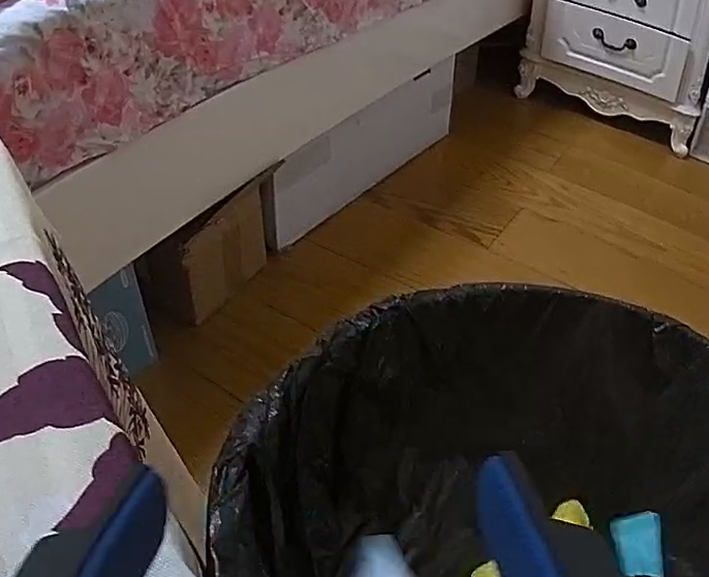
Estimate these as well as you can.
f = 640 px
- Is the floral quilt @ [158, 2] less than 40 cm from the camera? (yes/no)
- No.
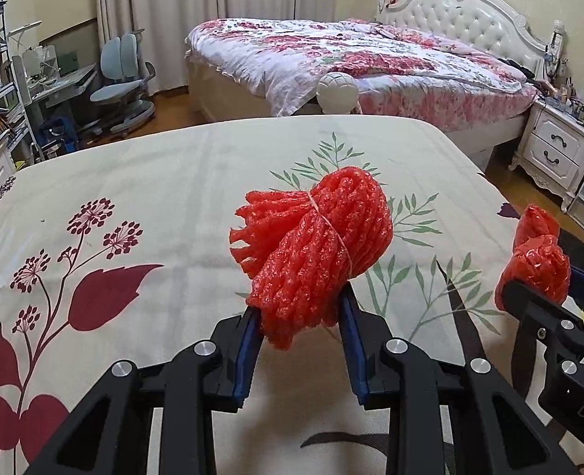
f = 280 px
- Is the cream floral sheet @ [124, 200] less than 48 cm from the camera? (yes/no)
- Yes.
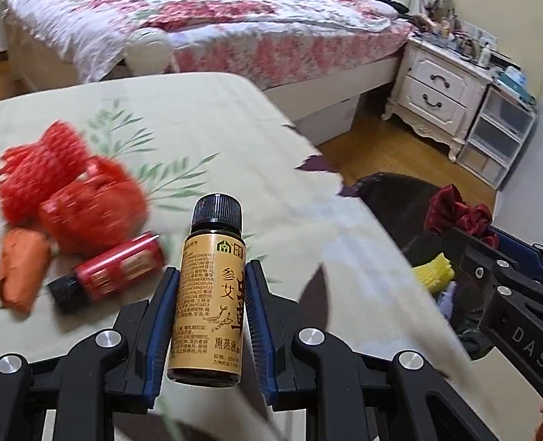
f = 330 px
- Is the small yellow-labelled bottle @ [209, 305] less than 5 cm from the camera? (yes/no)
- No.
